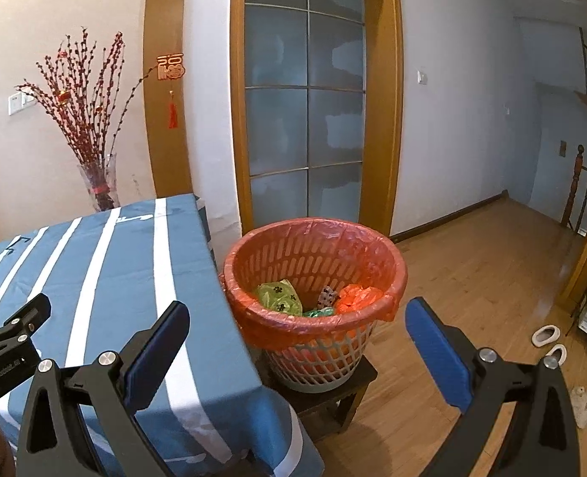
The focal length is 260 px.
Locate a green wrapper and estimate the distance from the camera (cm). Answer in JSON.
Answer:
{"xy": [278, 297], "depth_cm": 48.1}

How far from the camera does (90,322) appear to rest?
0.816 feet

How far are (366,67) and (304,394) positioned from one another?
1.793m

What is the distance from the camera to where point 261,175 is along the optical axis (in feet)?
4.905

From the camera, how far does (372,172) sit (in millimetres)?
1693

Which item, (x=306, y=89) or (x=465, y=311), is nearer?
(x=465, y=311)

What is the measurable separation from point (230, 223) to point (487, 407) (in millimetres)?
1219

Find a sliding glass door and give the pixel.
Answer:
(305, 121)

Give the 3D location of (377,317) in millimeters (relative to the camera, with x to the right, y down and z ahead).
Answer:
(104, 99, 303)

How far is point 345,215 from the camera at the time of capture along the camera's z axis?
6.319 ft

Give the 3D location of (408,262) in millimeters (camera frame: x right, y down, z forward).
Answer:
(784, 170, 1656)

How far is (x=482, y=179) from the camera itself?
229.1 centimetres

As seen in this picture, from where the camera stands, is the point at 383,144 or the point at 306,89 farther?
the point at 383,144

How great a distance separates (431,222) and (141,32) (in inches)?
93.51

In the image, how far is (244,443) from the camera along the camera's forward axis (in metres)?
0.248

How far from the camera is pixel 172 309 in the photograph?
0.311 feet

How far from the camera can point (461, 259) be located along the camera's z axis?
5.368 feet

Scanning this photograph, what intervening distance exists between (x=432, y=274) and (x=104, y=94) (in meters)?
1.870

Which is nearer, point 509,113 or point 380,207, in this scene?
point 380,207

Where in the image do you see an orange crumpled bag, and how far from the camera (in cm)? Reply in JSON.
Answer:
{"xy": [357, 297], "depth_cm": 45.9}
